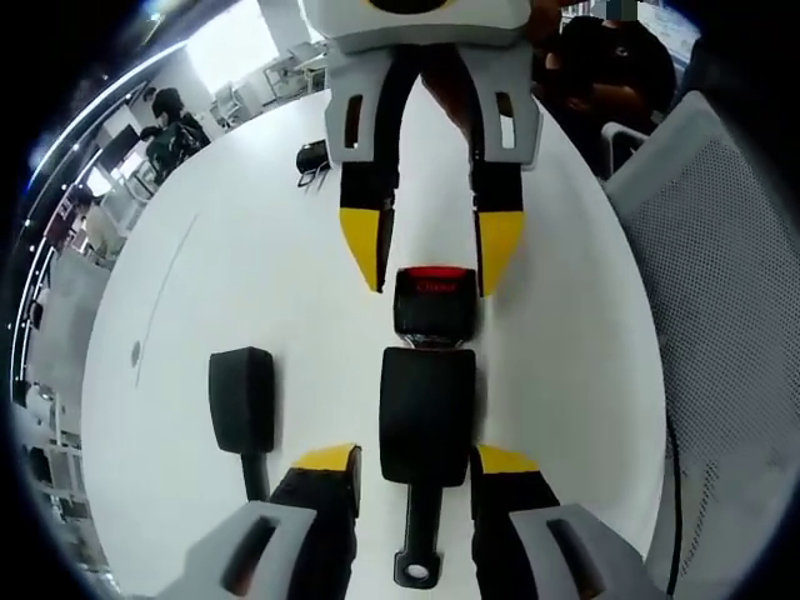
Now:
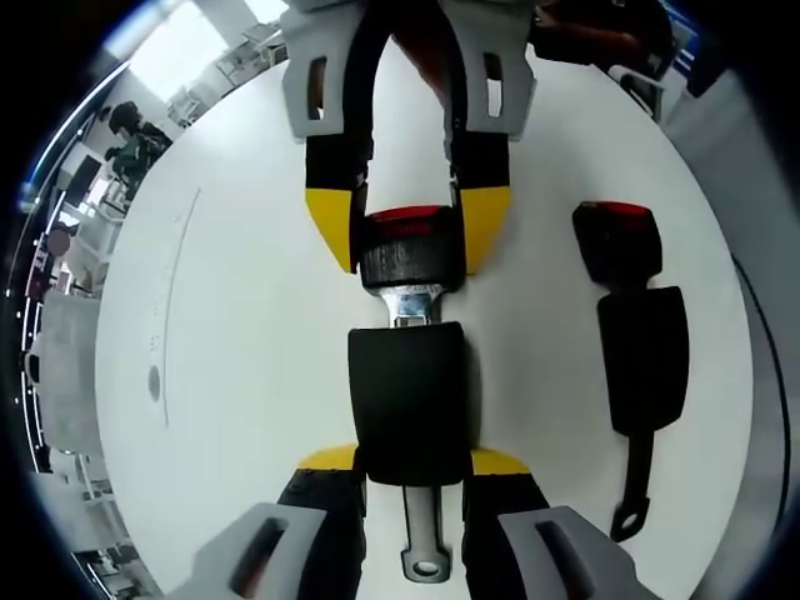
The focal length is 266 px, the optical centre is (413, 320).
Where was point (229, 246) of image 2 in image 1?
[201, 265]
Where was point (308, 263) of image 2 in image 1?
[235, 289]
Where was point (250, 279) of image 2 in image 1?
[205, 292]
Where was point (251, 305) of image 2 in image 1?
[201, 310]
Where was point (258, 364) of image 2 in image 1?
[194, 349]
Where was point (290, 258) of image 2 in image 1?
[228, 283]
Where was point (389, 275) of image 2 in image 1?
moved
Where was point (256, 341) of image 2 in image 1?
[197, 334]
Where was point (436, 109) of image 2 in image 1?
hidden
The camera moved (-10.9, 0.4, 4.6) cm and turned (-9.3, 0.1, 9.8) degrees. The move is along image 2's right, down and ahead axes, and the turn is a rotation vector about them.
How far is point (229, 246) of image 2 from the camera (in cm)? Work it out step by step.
Same point in image 1: (201, 265)
Lens distortion: too large to triangulate
Depth by eye ≈ 18.7 cm
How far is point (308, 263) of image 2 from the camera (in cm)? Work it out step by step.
Same point in image 1: (235, 289)
Lens distortion: too large to triangulate
Depth by eye ≈ 16.4 cm
